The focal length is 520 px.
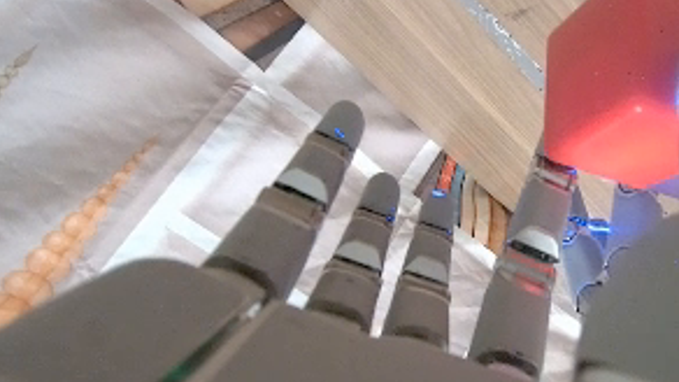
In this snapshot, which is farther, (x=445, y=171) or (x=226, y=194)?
(x=445, y=171)

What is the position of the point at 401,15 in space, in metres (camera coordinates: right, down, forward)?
(0.052, -0.128, 0.417)

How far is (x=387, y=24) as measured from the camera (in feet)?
1.455

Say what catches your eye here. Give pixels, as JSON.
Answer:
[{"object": "red block", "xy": [640, 96]}]

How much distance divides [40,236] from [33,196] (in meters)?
0.032

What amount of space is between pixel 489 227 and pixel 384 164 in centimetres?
14.5

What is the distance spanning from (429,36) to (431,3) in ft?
0.131

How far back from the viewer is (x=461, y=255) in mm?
601

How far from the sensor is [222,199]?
562 mm

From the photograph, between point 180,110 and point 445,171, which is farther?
point 445,171

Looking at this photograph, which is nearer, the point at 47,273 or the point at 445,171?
the point at 47,273

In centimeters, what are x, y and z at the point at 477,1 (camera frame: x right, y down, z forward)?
(9.0, -11.3, 32.7)

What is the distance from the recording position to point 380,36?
47.1 centimetres

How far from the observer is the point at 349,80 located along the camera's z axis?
0.588 m

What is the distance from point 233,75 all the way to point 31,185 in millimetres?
186

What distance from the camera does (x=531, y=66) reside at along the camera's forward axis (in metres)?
0.339

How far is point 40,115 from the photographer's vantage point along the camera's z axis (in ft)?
1.774

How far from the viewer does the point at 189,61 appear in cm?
56.0
